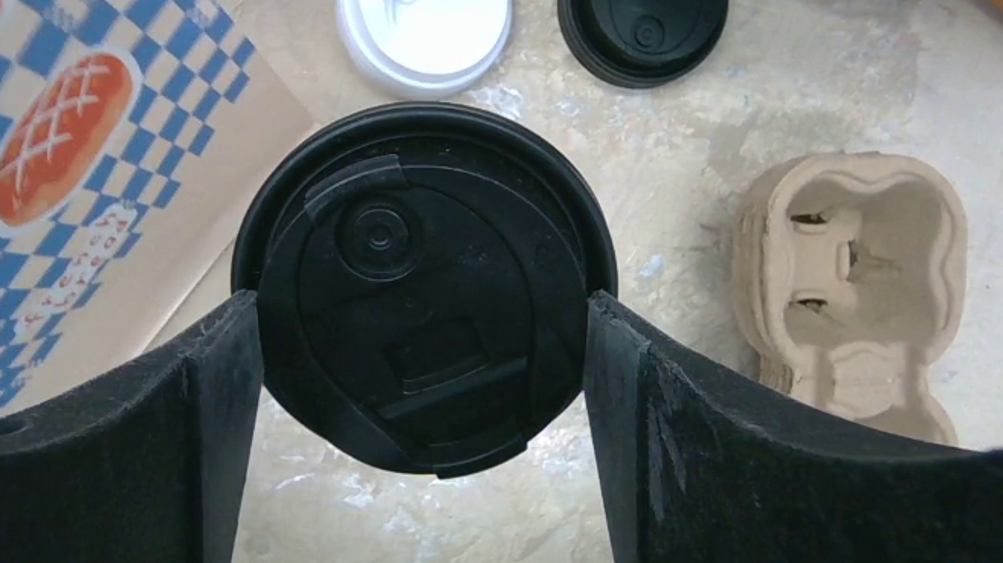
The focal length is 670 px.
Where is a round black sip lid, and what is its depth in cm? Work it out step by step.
Location: (425, 258)
Endpoints: (356, 457), (481, 112)
Span in pixels = √((481 − 356)² + (457 − 112)²) = 367 px
True span ≈ 8.1 cm
Distance = focal length × true span ÷ span in pixels = 670 × 8.1 ÷ 367 = 14.8 cm
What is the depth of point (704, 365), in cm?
10.0
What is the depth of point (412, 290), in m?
0.140
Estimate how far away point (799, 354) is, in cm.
31.0
